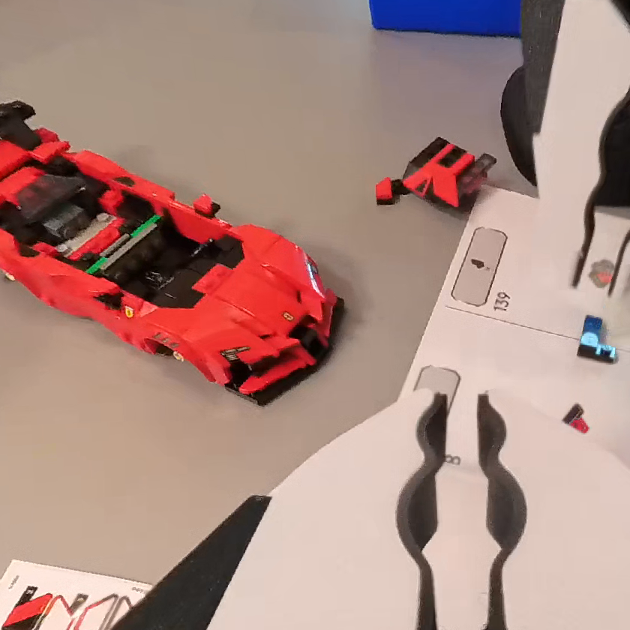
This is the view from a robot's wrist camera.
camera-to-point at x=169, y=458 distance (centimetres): 24.2
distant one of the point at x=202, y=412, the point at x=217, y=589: point at x=202, y=412
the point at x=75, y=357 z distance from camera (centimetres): 28.2
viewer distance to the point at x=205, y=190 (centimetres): 35.1
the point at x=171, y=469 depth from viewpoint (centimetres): 23.9
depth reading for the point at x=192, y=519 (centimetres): 22.3
